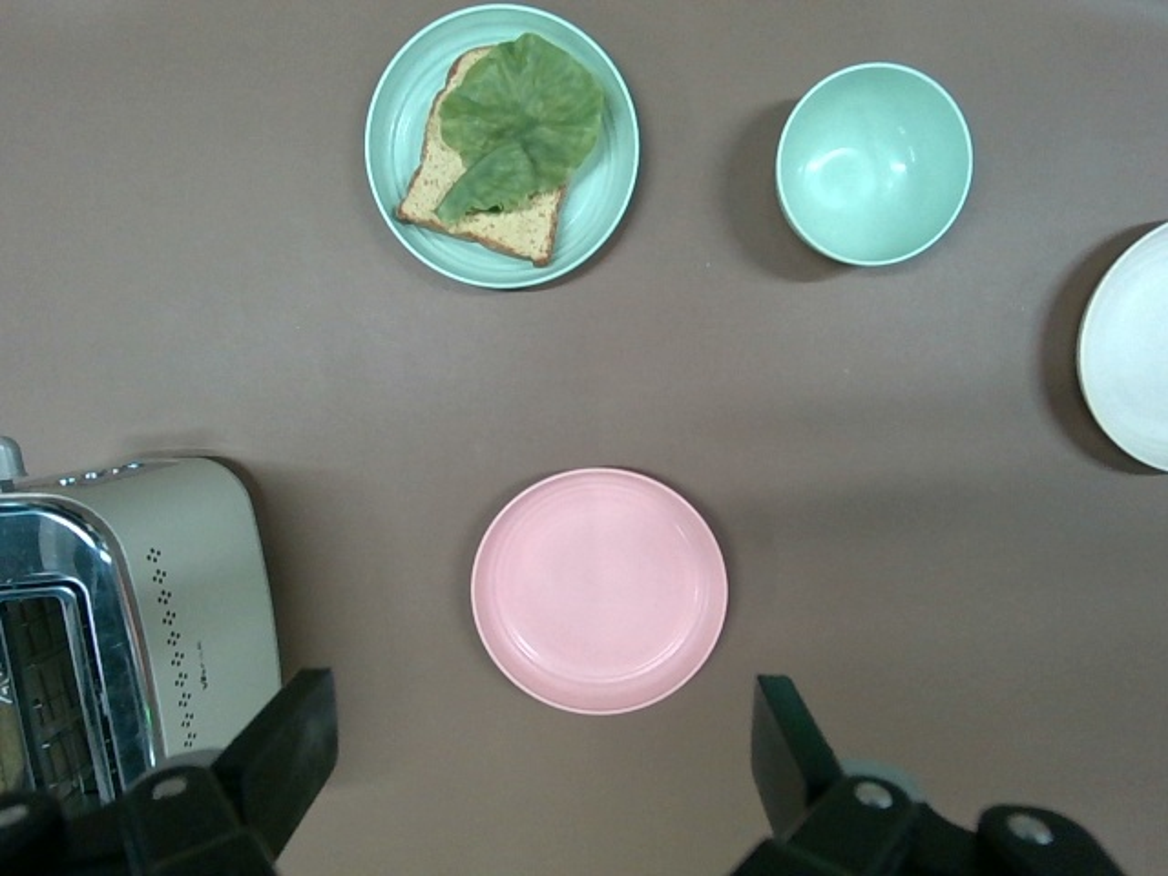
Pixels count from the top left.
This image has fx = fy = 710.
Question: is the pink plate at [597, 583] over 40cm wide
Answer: no

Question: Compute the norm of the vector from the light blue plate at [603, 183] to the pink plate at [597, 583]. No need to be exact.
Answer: about 31cm

